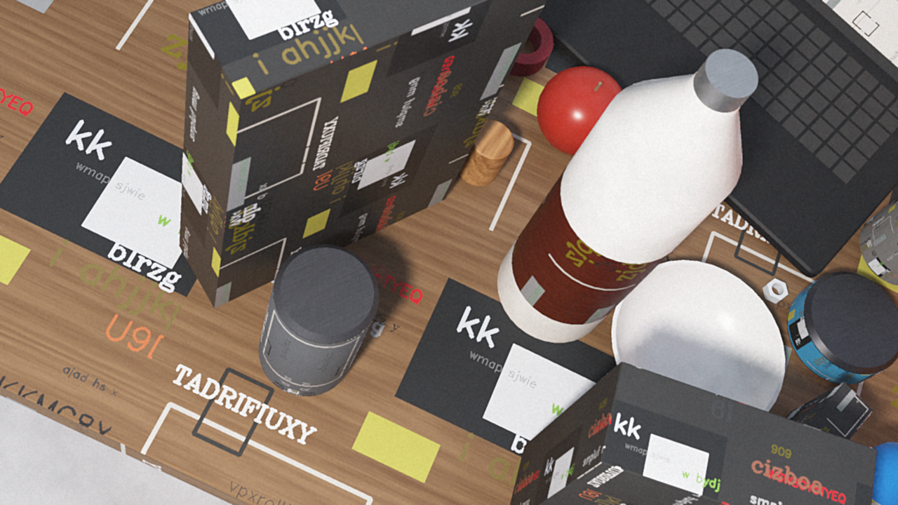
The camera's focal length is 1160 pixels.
Prompt: The spot at pixel column 761, row 224 is how far from the can at column 844, row 327, in cm?
Response: I get 10.8 cm.

Prompt: The nut at column 780, row 290 is how far from the cylinder at column 487, row 153, in cm?
Response: I get 26.6 cm.

Prompt: The bowl at column 701, row 332 is how far from the spot at pixel column 718, row 116, in cm?
Response: I get 31.1 cm.

Prompt: The spot at pixel column 645, row 226 is how far from the spot at pixel column 602, row 54, in cm?
Response: I get 32.5 cm.

Prompt: The spot at pixel column 654, row 128 is how far from the spot at pixel column 521, row 303, in cm?
Response: I get 23.4 cm.

Prompt: Work out how far the nut at column 780, row 290 is from the camera's viewpoint. [cm]
Response: It's roughly 93.3 cm from the lens.

Prompt: please estimate depth for the bowl at column 701, row 332
[cm]
Response: The depth is 90.1 cm.

Prompt: How much distance separates the camera from the cylinder at column 487, row 153, in cm?
Response: It's about 87.0 cm away.

